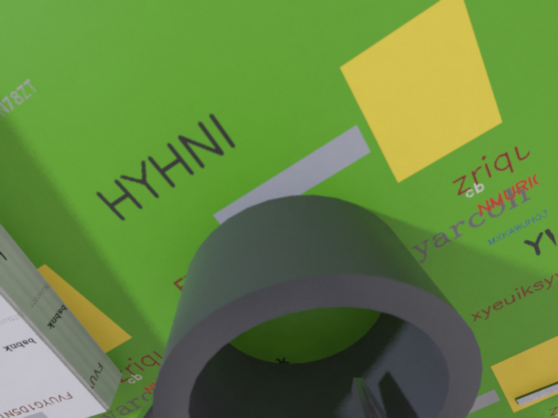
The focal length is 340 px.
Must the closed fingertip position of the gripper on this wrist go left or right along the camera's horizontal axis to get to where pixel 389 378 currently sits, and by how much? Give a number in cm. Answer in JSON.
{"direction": "right", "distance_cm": 4.7}

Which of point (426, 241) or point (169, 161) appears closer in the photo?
point (169, 161)

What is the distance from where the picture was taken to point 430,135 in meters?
0.116

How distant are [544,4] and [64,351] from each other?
19.8cm

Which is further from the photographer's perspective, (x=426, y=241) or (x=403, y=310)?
(x=426, y=241)

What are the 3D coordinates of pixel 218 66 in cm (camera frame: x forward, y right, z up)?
(10.1, -1.8, 4.3)

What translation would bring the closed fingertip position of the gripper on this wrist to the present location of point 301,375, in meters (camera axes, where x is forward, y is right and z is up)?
(0.029, 0.015, -0.012)

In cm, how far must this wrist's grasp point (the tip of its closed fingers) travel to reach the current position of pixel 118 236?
7.5

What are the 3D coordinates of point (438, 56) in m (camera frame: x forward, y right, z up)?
(0.105, 0.050, 0.048)

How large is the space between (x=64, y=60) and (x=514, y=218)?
0.545ft

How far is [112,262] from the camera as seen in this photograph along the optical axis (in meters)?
0.127

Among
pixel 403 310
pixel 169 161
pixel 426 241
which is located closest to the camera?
pixel 403 310

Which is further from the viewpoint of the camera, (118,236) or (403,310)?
(118,236)

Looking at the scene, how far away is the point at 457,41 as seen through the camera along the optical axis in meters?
0.104

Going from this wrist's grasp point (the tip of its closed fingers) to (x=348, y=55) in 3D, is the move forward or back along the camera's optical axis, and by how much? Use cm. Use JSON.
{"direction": "back", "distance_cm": 2.0}

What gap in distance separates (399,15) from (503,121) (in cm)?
5.2

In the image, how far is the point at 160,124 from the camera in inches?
4.21

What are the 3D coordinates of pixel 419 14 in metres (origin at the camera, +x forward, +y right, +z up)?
(0.100, 0.042, 0.058)

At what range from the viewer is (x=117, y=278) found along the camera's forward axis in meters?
0.130

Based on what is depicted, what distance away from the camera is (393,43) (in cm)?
10.2

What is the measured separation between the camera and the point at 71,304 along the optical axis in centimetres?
13.4

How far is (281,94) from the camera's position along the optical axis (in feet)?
0.348

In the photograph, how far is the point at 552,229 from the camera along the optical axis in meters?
0.137

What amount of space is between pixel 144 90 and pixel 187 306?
0.066 metres

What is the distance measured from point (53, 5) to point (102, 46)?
0.015 meters

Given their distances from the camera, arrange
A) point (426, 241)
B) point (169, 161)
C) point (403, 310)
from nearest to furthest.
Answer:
point (403, 310), point (169, 161), point (426, 241)
